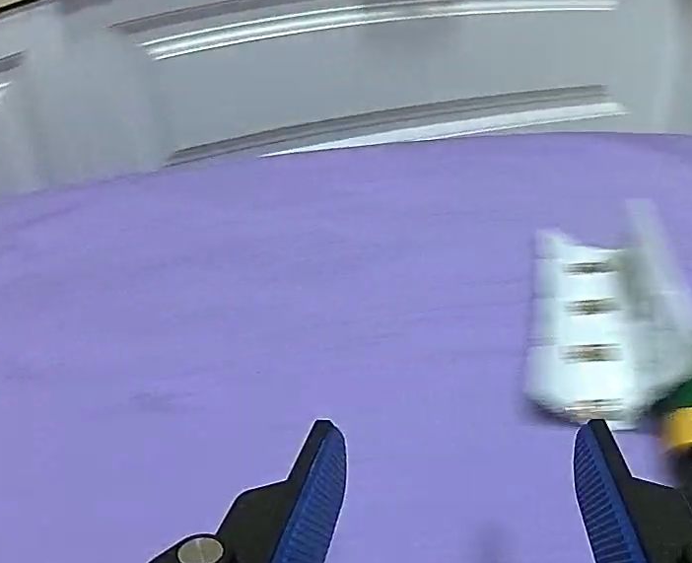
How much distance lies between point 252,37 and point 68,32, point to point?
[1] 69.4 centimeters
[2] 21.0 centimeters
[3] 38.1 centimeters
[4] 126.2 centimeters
[2]
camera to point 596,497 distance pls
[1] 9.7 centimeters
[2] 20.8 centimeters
[1]
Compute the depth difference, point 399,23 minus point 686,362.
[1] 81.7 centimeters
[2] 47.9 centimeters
[2]
